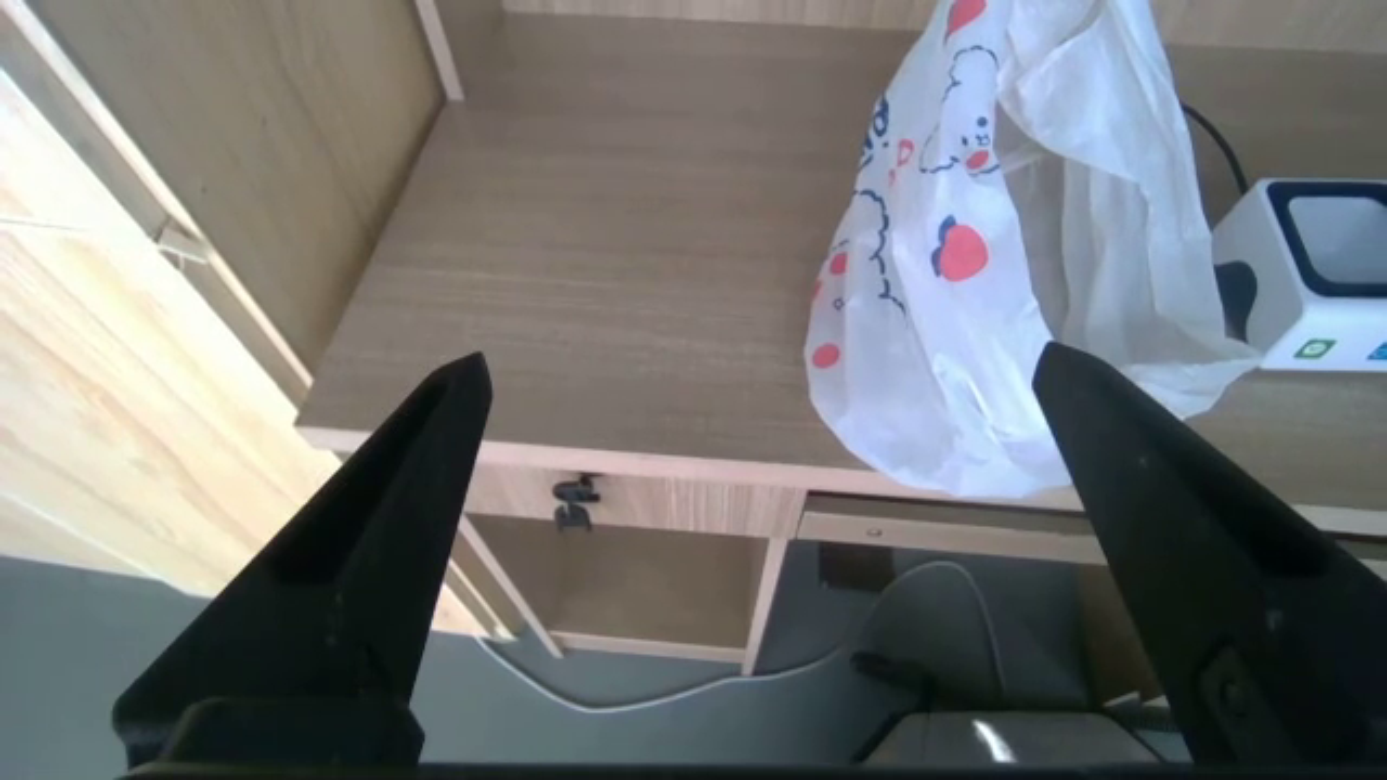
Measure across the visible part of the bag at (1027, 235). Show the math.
Actual size ≈ 24.6 cm
Edge pixels: (815, 298), (1196, 186)
Apparent size = √((1196 − 815)² + (298 − 186)²) = 397 px
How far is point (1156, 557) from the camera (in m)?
0.093
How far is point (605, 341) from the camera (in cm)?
47.5
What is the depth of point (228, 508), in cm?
69.9
